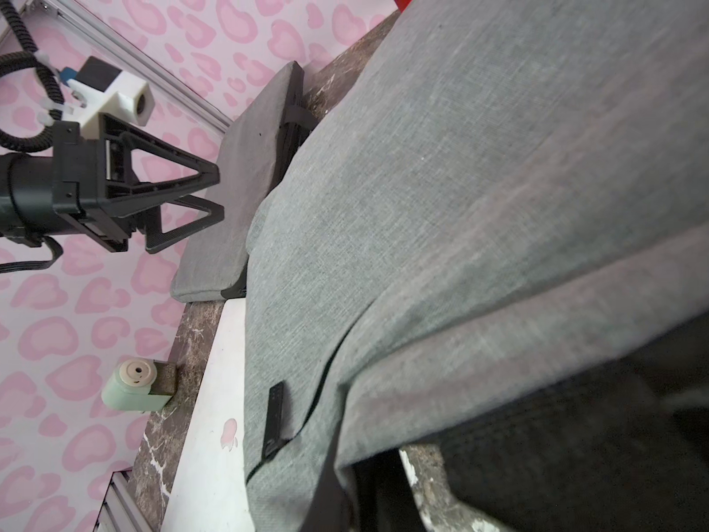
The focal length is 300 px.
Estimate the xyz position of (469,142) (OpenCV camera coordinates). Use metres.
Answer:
(0.042, -0.042, 0.109)

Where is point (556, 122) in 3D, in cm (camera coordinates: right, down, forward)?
(6.0, -4.0, 8.8)

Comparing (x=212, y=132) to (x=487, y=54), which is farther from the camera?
(x=212, y=132)

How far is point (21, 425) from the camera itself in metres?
0.49

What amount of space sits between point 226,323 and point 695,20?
468mm

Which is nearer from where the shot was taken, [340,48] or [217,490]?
[217,490]

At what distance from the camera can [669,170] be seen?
0.202ft

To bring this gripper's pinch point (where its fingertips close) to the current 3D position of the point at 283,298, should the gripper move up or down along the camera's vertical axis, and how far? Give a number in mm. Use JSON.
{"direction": "up", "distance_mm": 34}

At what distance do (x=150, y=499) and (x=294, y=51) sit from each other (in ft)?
2.41

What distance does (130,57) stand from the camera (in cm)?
61.6

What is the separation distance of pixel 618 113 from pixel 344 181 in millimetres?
107

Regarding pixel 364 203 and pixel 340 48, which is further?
pixel 340 48

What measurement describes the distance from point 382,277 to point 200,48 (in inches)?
27.89

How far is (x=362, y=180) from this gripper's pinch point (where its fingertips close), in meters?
0.10

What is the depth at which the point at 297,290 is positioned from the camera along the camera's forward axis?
158mm

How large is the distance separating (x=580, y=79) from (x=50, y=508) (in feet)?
2.72

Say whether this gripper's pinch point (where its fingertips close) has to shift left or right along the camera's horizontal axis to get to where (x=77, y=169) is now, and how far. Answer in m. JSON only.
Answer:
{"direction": "left", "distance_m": 0.195}

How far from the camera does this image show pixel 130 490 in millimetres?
500

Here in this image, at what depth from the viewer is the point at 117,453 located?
571 millimetres

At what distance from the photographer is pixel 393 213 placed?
0.401 ft

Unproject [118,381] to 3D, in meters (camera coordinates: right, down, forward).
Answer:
(-0.354, 0.161, 0.451)

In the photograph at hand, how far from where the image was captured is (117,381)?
451mm

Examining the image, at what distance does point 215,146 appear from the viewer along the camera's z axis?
2.477 ft

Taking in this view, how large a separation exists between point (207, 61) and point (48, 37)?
26.2 centimetres

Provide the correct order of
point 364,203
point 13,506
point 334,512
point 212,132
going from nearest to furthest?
point 334,512 < point 364,203 < point 13,506 < point 212,132

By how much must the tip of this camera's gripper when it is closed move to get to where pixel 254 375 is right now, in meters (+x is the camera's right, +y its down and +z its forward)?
(-0.060, 0.008, 0.078)

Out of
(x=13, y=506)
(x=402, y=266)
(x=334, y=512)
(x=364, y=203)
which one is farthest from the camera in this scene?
(x=13, y=506)
